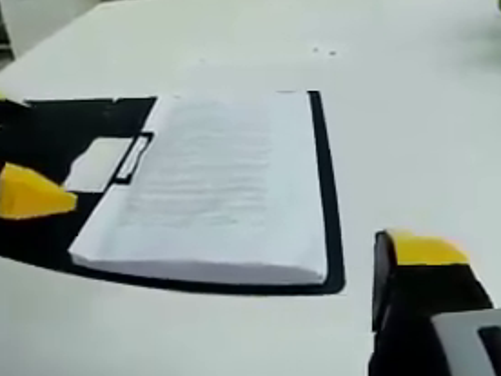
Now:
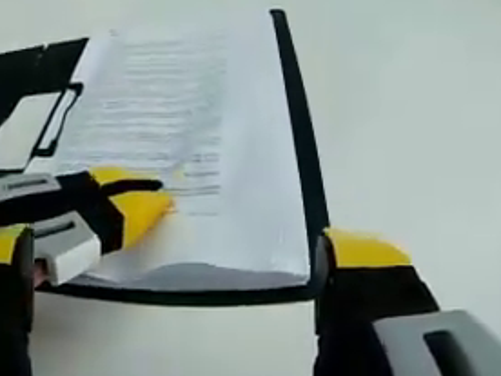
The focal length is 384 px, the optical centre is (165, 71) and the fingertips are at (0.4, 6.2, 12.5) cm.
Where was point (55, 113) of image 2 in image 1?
[129, 153]
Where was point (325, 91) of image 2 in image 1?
[346, 154]
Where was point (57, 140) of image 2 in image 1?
[133, 173]
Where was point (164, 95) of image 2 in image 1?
[217, 148]
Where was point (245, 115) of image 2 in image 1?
[285, 167]
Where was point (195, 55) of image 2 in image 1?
[243, 120]
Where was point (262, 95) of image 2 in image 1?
[297, 153]
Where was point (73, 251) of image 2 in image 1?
[148, 254]
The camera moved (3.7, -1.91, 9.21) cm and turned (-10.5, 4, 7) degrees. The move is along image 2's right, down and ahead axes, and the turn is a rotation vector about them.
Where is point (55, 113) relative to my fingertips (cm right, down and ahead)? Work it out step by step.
Same point in image 1: (129, 153)
Lens distortion: small
Without the rotation = (129, 153) rotated by (10.5, -4, -7) degrees = (109, 87)
Shift in x = 109 − 55 = 54 px
Pixels from centre = 109 − 165 = -56 px
Depth = (focal length × move right − pixels from centre × move ahead) / shift = (384 × 3.7 − (-56) × 9.21) / 54 = (1420.8 − (-515.76)) / 54 = 1936.56 / 54 = 35.9 cm
Right of the camera ≈ -10.7 cm
Down from the camera ≈ 4.0 cm
Offset = (right, down, depth) − fingertips = (-10.7, 4.0, 35.9) − (0.4, 6.2, 12.5) = (-11.1, -2.2, 23.4) cm
Between the fingers? no
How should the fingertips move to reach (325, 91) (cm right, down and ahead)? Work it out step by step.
Same point in image 1: (346, 154)
Lens distortion: too large to triangulate
Estimated depth ≈ 29.8 cm
Right of the camera ≈ 13.2 cm
Down from the camera ≈ 1.6 cm
Offset = (right, down, depth) − fingertips = (13.2, 1.6, 29.8) − (0.4, 6.2, 12.5) = (12.8, -4.6, 17.3) cm
Between the fingers? no
